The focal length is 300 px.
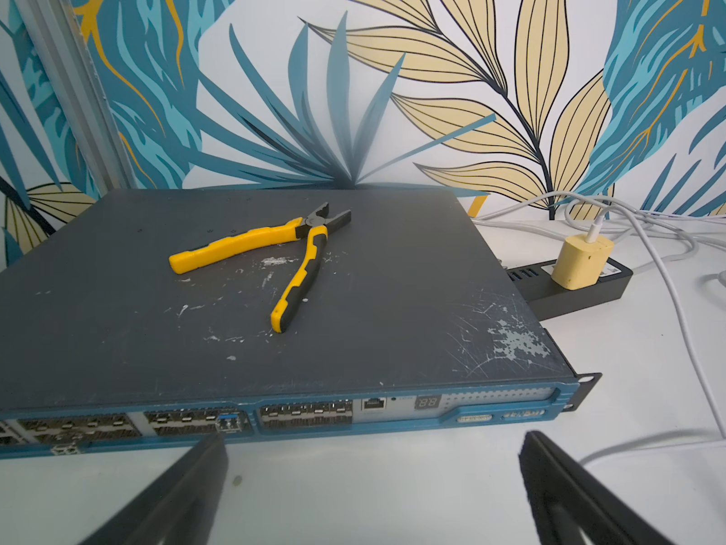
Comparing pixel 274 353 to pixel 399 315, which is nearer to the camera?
pixel 274 353

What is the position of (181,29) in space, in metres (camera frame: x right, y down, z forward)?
(-0.208, -0.262, 0.356)

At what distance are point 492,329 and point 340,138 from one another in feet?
1.070

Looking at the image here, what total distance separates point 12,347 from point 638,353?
0.493 m

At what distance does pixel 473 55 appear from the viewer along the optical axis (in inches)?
15.63

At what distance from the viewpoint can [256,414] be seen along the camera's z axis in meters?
0.194

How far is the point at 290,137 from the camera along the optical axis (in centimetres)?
42.7

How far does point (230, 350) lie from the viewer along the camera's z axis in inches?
8.28

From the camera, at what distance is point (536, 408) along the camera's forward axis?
207mm

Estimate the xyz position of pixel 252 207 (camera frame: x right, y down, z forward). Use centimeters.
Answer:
(-13.0, -7.3, 36.8)

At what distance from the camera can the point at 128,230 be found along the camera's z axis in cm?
32.4

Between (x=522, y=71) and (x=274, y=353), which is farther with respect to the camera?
(x=522, y=71)

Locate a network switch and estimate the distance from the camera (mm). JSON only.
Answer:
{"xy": [408, 306], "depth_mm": 245}

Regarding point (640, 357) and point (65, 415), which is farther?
point (640, 357)

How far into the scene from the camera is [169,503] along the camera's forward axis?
72 mm

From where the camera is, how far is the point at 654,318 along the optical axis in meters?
0.311

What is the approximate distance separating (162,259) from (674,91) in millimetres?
718

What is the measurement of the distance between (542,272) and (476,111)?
245 millimetres
